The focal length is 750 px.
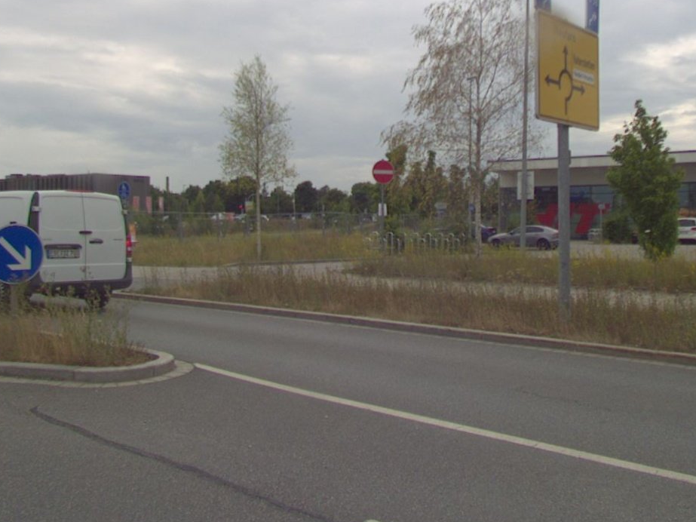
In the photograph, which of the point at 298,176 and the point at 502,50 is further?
the point at 298,176

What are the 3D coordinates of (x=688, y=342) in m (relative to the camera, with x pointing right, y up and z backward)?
(3.70, -0.85, -8.23)

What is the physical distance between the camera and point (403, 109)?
2013 cm

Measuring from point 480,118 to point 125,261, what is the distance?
11.0 metres

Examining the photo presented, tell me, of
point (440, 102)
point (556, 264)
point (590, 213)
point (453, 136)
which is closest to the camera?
point (556, 264)

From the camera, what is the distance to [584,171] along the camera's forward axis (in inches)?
2464

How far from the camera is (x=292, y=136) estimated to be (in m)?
24.9

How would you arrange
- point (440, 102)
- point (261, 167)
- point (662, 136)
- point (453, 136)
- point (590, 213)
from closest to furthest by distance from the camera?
point (440, 102), point (453, 136), point (662, 136), point (261, 167), point (590, 213)

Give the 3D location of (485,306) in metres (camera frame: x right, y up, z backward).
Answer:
(1.88, -0.60, -10.31)

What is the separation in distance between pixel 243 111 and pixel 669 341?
1905cm

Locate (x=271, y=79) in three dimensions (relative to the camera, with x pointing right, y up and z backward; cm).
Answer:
(-261, 600, -2531)

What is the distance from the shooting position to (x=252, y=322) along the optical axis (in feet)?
36.2

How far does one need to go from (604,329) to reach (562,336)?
54 cm

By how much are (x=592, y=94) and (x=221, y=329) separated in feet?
20.0

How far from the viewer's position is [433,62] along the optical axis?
18.9 meters

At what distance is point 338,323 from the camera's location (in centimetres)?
1079

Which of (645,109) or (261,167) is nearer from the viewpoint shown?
(645,109)

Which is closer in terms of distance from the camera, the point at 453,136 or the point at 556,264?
the point at 556,264

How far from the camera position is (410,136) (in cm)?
1923

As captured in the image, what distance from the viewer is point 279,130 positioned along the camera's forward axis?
24971 mm

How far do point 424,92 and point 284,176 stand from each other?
7858 mm

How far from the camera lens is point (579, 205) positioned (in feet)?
207

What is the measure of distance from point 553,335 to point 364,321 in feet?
8.77
